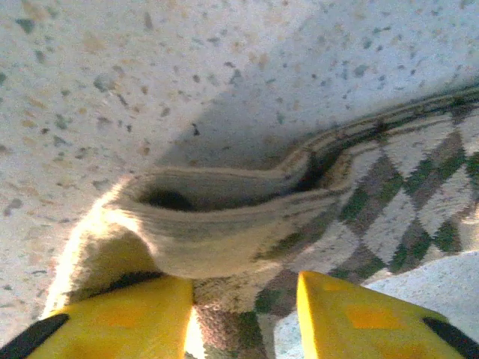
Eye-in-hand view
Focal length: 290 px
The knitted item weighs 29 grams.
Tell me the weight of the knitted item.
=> The knitted item weighs 29 grams.
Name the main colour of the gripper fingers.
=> Yellow
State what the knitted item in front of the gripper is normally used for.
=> It looks like a sock, which is worn on the foot for warmth and comfort.
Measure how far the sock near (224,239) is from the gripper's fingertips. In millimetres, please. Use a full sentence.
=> From the fingertips, the distance to the sock near (224,239) comes to 33 mm.
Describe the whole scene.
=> A patterned knitted item that looks like a sock lies on a pale speckled surface, with its ribbed opening facing the camera. Two yellow gripper fingers with dark tips reach in from the bottom edge, one on either side of part of the fabric.
